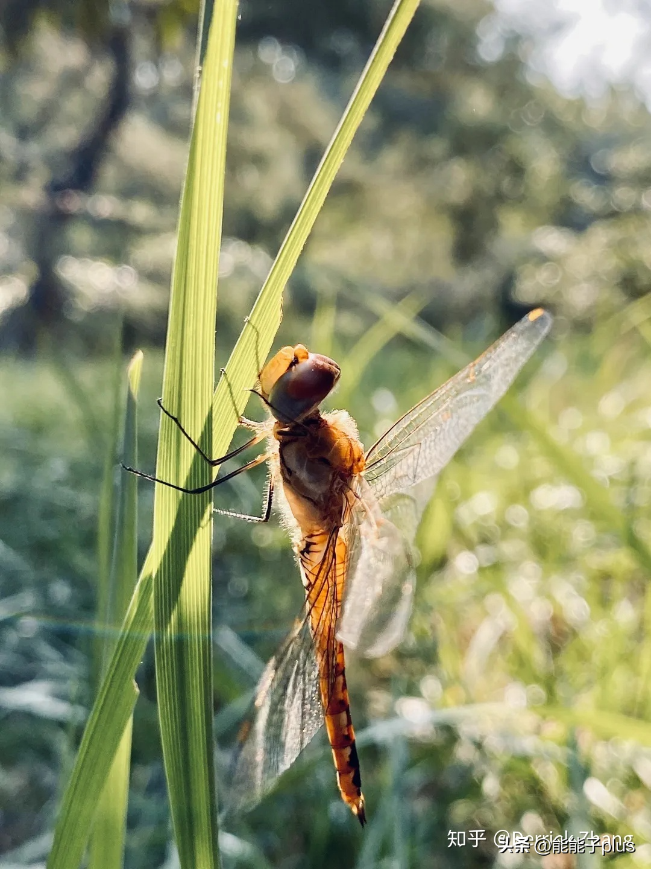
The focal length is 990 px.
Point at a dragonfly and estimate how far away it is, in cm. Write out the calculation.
Location: (346, 541)
Edge pixels: (256, 802), (530, 312)
Span in the image = sqrt((530 - 256)^2 + (802 - 312)^2) = 561 px
Actual span ≈ 5.6 cm
Depth = focal length * actual span / span in the image = 990 * 5.6 / 561 = 9.9 cm
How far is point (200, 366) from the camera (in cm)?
6.7
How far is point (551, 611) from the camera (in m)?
0.135
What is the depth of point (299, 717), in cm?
9.3
